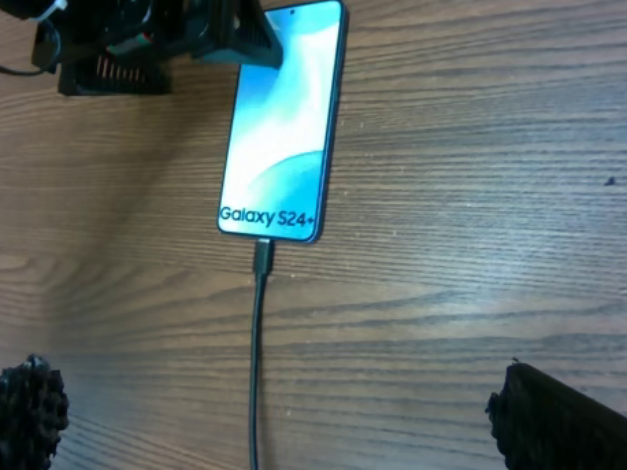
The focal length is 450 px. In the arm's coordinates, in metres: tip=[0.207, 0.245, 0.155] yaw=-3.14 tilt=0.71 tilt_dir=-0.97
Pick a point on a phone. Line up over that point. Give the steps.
Phone: at (278, 166)
Going straight down, the gripper lands at: (419, 323)
Offset right in the picture ~ -0.085 m
Offset up in the picture ~ 0.096 m
Picture right, in the arm's axes = (cos(yaw), sin(yaw)) = (cos(-3.14), sin(-3.14)) = (-1.000, -0.002)
Picture up, in the arm's axes = (-sin(yaw), cos(yaw)) = (0.002, -1.000)
Move = offset right * picture right + offset up * picture up = -0.085 * (-1.000, -0.002) + 0.096 * (0.002, -1.000) = (0.085, -0.096) m
New position = tip + move = (0.207, 0.245) + (0.085, -0.096) = (0.292, 0.149) m
Distance to move = sqrt(0.085**2 + (-0.096)**2) = 0.128 m
Lined up before the move (within 0.02 m)? 0.128 >= 0.02, so no
